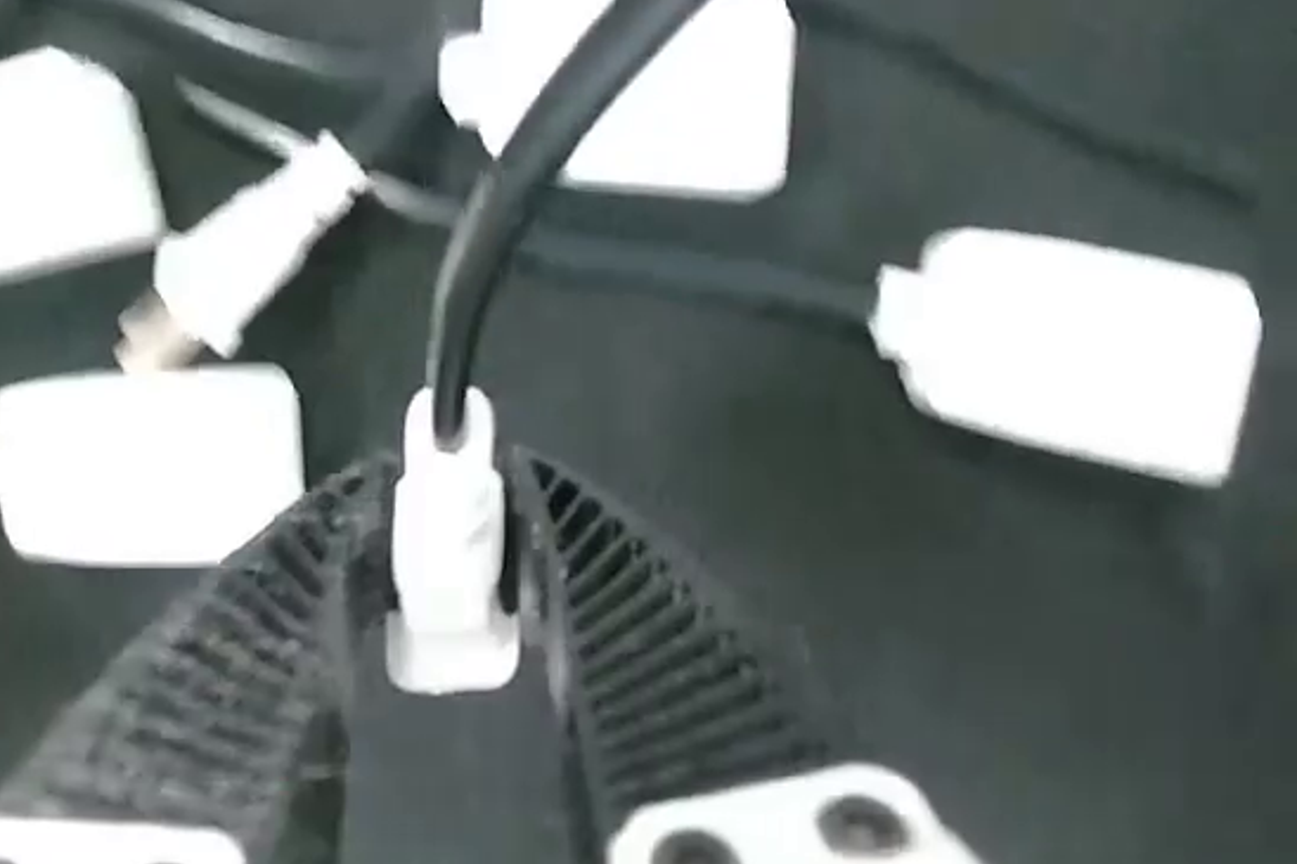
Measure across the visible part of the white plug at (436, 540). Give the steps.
True size ≈ 1.2 cm
Edges: (394, 540), (505, 540)
Size in the image = 505 − 394 = 111 px
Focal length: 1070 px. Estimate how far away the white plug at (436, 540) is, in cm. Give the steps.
Depth = focal length × true size ÷ size in the image = 1070 × 1.2 ÷ 111 = 11.6 cm
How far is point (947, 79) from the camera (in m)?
0.195
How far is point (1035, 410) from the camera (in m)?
0.187
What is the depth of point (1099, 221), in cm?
19.5
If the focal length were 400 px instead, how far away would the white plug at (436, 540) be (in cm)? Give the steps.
Depth = focal length × true size ÷ size in the image = 400 × 1.2 ÷ 111 = 4.3 cm
